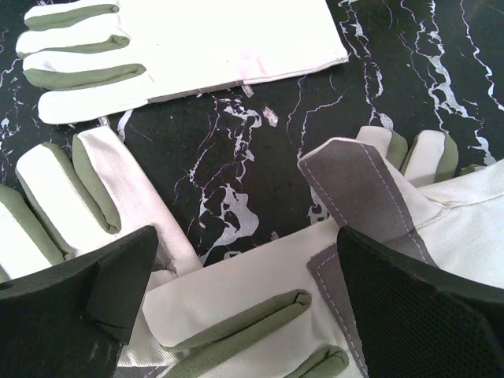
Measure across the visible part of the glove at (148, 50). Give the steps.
Physical size ≈ 24.7 cm
Endpoints: (23, 68), (334, 24)
Size in the image = sqrt((334 - 23)^2 + (68 - 24)^2) = 314 px
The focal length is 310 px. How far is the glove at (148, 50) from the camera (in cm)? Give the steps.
Distance from the camera = focal length * physical size / size in the image = 310 * 24.7 / 314 = 24.4 cm
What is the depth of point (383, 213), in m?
0.171
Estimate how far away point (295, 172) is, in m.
0.217
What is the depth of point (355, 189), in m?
0.163
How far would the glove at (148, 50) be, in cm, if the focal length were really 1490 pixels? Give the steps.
Distance from the camera = focal length * physical size / size in the image = 1490 * 24.7 / 314 = 117.2 cm
